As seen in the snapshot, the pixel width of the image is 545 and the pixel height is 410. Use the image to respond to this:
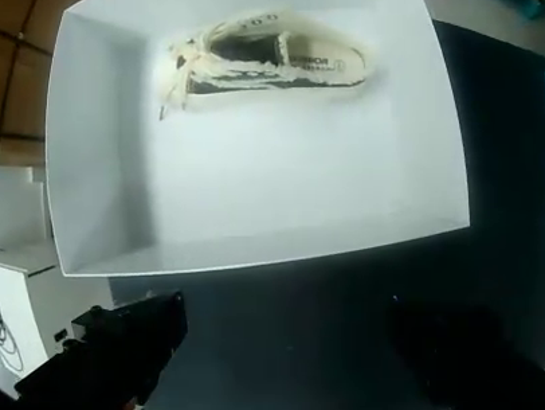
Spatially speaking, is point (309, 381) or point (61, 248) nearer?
point (61, 248)

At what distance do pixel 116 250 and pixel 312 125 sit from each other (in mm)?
293

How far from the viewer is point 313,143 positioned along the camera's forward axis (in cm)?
33.5

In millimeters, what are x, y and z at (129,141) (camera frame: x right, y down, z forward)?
(-193, -83, 341)

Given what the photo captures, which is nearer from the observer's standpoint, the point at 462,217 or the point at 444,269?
the point at 462,217

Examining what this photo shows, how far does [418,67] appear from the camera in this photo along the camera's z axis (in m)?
0.243

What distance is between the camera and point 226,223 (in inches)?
13.59

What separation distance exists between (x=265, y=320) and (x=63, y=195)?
287 mm

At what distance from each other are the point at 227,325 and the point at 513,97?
57.7 cm

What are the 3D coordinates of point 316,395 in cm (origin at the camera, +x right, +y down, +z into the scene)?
(6.4, 29.3, 36.1)

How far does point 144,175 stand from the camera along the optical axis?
0.344 m

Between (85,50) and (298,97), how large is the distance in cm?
27.8

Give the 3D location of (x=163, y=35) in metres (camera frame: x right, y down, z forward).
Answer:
(-0.156, -0.234, 0.326)

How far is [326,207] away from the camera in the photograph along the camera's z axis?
0.339 meters

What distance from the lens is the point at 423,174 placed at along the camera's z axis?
277 millimetres

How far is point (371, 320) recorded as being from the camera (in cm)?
35.1

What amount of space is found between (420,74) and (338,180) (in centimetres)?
15.8

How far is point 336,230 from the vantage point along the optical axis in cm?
32.5

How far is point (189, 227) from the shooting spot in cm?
34.7

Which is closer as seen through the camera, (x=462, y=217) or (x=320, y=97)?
(x=462, y=217)

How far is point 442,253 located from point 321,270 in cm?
17.5
